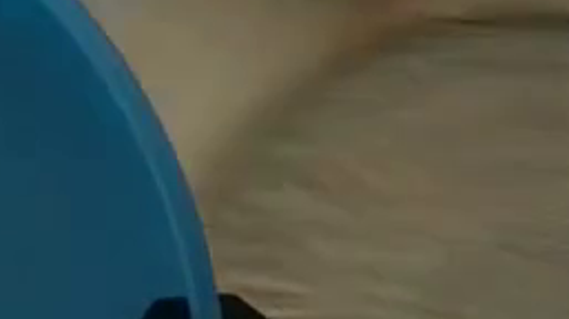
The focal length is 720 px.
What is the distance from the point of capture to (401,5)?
0.408 m

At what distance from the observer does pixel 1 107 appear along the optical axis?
0.116 meters

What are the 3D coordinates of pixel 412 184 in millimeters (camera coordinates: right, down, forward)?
(61, 13, 373)

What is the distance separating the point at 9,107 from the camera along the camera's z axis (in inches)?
4.54

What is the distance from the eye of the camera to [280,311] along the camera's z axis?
1.141ft

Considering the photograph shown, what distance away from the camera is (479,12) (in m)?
0.407

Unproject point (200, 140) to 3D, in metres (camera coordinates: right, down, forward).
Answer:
(-0.045, -0.010, 0.377)

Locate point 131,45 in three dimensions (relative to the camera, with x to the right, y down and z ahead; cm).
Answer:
(-8.5, -6.3, 39.2)

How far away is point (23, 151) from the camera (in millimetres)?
117

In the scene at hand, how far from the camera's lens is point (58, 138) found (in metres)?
0.115

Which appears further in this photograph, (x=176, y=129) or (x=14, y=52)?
(x=176, y=129)

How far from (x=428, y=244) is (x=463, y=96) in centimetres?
8.1

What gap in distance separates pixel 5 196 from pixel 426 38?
31.1 cm

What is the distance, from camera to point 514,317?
13.90 inches

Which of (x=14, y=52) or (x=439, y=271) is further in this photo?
(x=439, y=271)

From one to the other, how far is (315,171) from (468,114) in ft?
0.269

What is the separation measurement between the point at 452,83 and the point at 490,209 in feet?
0.223

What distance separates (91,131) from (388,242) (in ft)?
0.876

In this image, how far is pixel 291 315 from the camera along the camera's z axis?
13.69 inches

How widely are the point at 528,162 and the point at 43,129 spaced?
30.7 centimetres

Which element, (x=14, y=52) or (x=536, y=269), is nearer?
(x=14, y=52)
